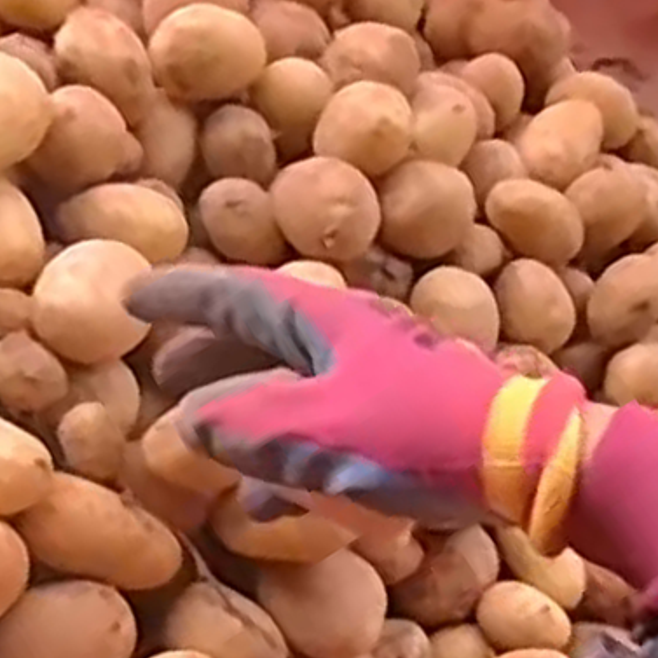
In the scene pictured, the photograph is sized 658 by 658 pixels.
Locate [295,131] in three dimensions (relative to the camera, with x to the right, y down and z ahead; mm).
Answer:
(-16, -96, 617)

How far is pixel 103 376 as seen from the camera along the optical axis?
1.651 feet

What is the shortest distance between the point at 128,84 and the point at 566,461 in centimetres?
30.0

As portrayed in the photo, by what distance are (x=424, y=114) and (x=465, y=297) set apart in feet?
0.320

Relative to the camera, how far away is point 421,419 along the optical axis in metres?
0.371

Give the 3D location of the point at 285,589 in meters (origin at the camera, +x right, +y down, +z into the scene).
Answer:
(-0.018, 0.106, 0.497)

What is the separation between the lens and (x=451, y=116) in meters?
0.622

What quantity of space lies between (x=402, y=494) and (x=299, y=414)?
4.0 cm

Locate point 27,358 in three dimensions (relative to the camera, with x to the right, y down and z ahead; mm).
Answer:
(-115, 12, 479)

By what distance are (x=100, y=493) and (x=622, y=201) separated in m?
0.325

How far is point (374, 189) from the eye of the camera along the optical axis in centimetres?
59.2

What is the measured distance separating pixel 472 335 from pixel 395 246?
0.058m

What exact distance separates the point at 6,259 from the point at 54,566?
0.126 metres

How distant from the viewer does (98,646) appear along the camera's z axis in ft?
1.473

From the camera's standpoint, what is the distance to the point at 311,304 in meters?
0.399

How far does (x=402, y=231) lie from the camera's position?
0.592 metres

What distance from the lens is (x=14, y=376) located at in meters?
0.476

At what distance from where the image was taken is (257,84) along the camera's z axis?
610 mm
